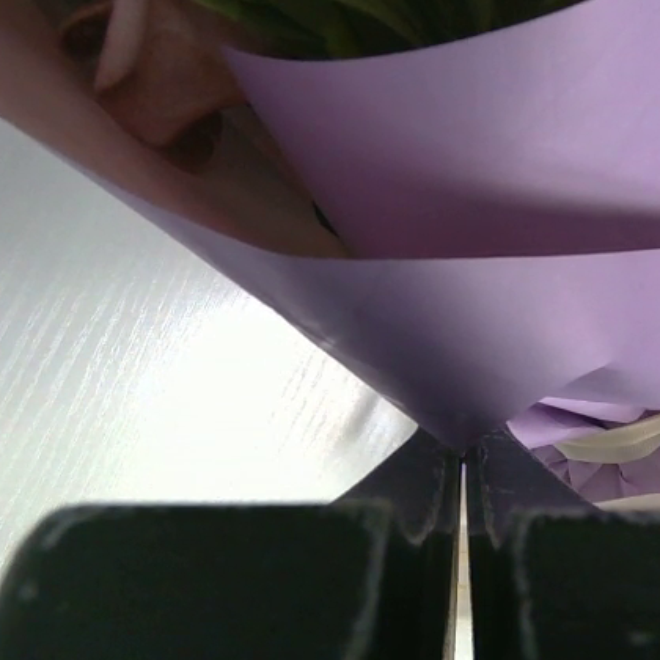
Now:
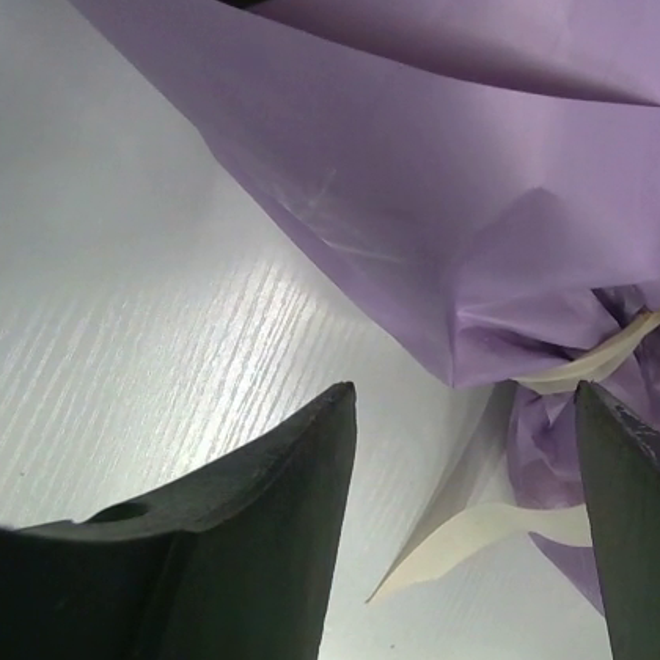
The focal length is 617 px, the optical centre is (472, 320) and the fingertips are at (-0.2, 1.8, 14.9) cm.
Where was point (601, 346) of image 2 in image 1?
[639, 421]
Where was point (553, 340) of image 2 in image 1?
[590, 414]
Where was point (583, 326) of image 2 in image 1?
[623, 406]
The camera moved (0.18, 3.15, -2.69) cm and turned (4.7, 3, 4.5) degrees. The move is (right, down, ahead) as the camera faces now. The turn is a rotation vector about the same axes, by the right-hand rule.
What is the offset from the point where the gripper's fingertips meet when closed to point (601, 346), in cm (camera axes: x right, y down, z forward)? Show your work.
Match in image 1: (639, 421)
Lens distortion: small
With the camera's turn undone = (639, 421) rotated by (-4.7, -3, -4.5) degrees = (617, 460)
Parallax in y = 460 − 346 = 114 px
Pixels from centre = 460 − 320 = 140 px
Depth = (focal length × move down − pixels from centre × move ahead) ÷ parallax = (617 × 3.15 − 140 × (-2.69)) ÷ 114 = (1943.55 − (-376.6)) ÷ 114 = 2320.15 ÷ 114 = 20.4 cm
Right of the camera = (x − centre x) × depth ÷ focal length = (601 − 472) × 20.4 ÷ 617 = 4.3 cm
Down from the camera = (y − centre y) × depth ÷ focal length = (346 − 320) × 20.4 ÷ 617 = 0.9 cm
Offset = (right, down, depth) − fingertips = (4.3, 0.9, 20.4) − (-0.2, 1.8, 14.9) = (4.5, -0.9, 5.5) cm
Between the fingers? no
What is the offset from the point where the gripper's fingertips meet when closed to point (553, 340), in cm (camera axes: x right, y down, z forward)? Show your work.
Match in image 1: (590, 414)
Lens distortion: small
With the camera's turn undone = (590, 414) rotated by (-4.7, -3, -4.5) degrees = (567, 457)
Parallax in y = 457 − 340 = 117 px
Pixels from centre = 457 − 320 = 137 px
Depth = (focal length × move down − pixels from centre × move ahead) ÷ parallax = (617 × 3.15 − 137 × (-2.69)) ÷ 117 = (1943.55 − (-368.53)) ÷ 117 = 2312.08 ÷ 117 = 19.8 cm
Right of the camera = (x − centre x) × depth ÷ focal length = (553 − 472) × 19.8 ÷ 617 = 2.6 cm
Down from the camera = (y − centre y) × depth ÷ focal length = (340 − 320) × 19.8 ÷ 617 = 0.6 cm
Offset = (right, down, depth) − fingertips = (2.6, 0.6, 19.8) − (-0.2, 1.8, 14.9) = (2.8, -1.2, 4.9) cm
Between the fingers? no
